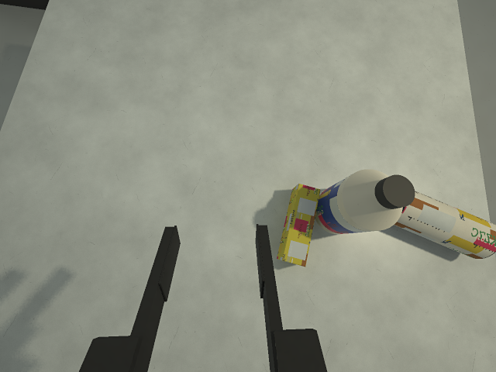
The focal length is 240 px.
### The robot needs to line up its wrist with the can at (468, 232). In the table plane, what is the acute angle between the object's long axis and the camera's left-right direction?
23°.

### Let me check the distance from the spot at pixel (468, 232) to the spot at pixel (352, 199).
7 inches.

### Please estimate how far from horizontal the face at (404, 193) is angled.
0°.

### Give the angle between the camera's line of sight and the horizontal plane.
76°.

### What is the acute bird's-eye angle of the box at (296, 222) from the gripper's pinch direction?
74°.

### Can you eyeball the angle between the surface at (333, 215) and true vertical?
0°.

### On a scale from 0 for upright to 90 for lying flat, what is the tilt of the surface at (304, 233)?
90°.

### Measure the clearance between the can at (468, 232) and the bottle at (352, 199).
1 inch.

